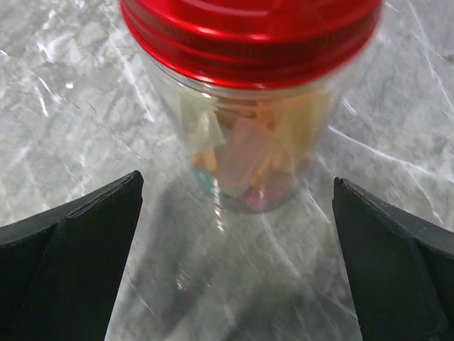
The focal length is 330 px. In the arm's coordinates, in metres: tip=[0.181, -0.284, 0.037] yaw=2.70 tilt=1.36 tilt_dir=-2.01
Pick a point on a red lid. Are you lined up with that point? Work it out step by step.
Red lid: at (235, 13)
Spot straight below the gripper: (237, 183)
Offset right in the picture ≈ 0.002 m
Offset up in the picture ≈ -0.005 m (measured parallel to the ground, though from here the point appears above the landing spot)
Picture right, in the arm's axes = (cos(yaw), sin(yaw)) = (cos(2.70), sin(2.70)) = (-0.904, 0.427)
Picture up, in the arm's axes = (-sin(yaw), cos(yaw)) = (-0.427, -0.904)
Move = offset right × picture right + offset up × picture up = 0.002 × (-0.904, 0.427) + (-0.005) × (-0.427, -0.904) = (0.000, 0.005) m
New position = tip + move = (0.181, -0.284) + (0.000, 0.005) = (0.181, -0.279) m
Length of the move = √(0.000² + 0.005²) = 0.005 m
Lined up (within 0.02 m)? 0.005 < 0.02, so yes
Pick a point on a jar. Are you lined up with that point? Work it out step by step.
Jar: at (250, 29)
Spot straight below the gripper: (237, 183)
Offset right in the picture ≈ 0.005 m
Offset up in the picture ≈ -0.008 m (measured parallel to the ground, though from here the point appears above the landing spot)
Picture right, in the arm's axes = (cos(yaw), sin(yaw)) = (cos(2.70), sin(2.70)) = (-0.904, 0.427)
Picture up, in the arm's axes = (-sin(yaw), cos(yaw)) = (-0.427, -0.904)
Move = offset right × picture right + offset up × picture up = 0.005 × (-0.904, 0.427) + (-0.008) × (-0.427, -0.904) = (-0.001, 0.009) m
New position = tip + move = (0.181, -0.284) + (-0.001, 0.009) = (0.180, -0.275) m
Length of the move = √((-0.001)² + 0.009²) = 0.009 m
Lined up (within 0.02 m)? 0.009 < 0.02, so yes
